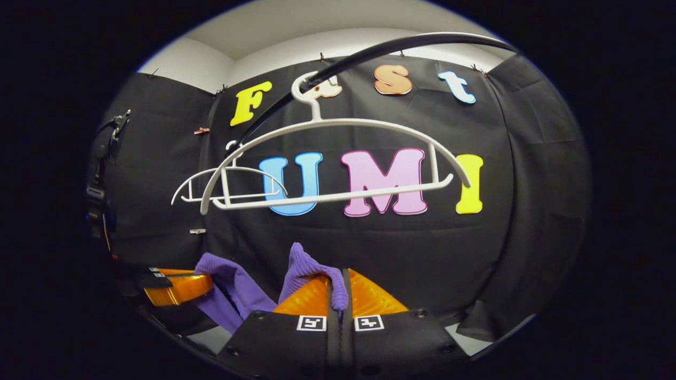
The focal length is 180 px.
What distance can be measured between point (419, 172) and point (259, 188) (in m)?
0.766

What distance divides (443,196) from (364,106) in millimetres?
591

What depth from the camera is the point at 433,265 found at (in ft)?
2.172

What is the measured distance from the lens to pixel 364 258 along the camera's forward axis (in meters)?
0.713

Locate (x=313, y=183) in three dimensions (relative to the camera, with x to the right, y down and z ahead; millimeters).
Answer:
(-106, -32, 740)

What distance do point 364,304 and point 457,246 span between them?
0.839 meters

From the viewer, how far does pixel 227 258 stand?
845 mm

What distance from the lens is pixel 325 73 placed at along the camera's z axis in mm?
164

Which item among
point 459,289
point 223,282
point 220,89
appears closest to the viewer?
point 223,282

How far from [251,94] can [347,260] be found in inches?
46.63

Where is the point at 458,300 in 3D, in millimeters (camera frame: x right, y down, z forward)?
(737, 753, 623)

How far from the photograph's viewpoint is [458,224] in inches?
25.53

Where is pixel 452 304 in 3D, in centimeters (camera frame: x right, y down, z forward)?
(69.7, 77.8, 62.8)

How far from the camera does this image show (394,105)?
68.8 cm

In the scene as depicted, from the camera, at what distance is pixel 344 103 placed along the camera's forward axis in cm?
72.2

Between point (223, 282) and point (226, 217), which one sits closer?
point (223, 282)

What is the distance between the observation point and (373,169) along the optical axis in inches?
27.58

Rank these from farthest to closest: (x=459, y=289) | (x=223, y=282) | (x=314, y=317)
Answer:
1. (x=459, y=289)
2. (x=223, y=282)
3. (x=314, y=317)

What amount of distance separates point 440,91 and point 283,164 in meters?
0.926

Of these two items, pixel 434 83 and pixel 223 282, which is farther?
pixel 434 83

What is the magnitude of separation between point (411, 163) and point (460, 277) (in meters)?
0.753

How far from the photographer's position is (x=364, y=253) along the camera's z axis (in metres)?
0.713
